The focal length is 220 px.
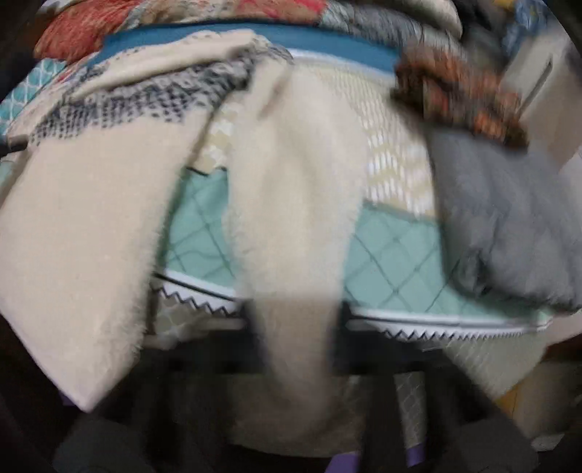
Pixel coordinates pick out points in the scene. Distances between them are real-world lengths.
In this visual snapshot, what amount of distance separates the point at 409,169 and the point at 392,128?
65 millimetres

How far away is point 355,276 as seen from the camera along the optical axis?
130 mm

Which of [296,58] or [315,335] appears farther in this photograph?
[296,58]

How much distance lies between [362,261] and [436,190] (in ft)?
0.372

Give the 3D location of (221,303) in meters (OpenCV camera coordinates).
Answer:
(-0.040, 0.039, 0.113)

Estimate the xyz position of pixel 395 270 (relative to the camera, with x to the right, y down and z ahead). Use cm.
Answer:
(6.6, 2.6, 13.6)

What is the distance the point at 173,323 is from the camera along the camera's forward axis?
104 millimetres

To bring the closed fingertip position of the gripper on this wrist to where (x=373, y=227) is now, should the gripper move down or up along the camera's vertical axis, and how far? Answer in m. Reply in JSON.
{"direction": "up", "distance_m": 0.038}

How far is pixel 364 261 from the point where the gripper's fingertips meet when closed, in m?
0.047

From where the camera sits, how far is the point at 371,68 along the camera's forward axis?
320 millimetres

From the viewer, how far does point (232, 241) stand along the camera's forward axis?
0.125 metres

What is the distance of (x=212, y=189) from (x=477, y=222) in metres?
0.200

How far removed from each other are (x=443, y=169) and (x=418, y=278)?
0.119 m

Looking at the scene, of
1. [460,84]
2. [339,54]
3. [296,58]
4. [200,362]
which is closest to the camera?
[200,362]

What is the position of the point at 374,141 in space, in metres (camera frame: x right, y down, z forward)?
(0.077, -0.085, 0.194)

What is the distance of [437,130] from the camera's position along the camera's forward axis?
0.200 meters

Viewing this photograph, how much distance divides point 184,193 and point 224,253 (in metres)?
0.054

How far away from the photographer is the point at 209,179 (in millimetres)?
147

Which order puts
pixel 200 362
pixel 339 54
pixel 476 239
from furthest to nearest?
1. pixel 339 54
2. pixel 476 239
3. pixel 200 362

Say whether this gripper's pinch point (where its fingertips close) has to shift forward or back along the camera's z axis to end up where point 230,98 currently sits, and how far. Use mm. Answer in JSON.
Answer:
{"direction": "forward", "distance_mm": 55}

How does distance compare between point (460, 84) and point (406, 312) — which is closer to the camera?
point (406, 312)

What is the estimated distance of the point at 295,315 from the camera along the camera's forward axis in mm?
101

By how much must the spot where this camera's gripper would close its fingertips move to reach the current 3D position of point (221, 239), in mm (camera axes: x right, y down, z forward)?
(-45, -31, 0)

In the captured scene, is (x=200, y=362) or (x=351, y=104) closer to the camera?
(x=200, y=362)

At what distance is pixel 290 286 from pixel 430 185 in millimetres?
162

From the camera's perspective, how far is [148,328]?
99mm

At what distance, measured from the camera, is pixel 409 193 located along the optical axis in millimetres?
168
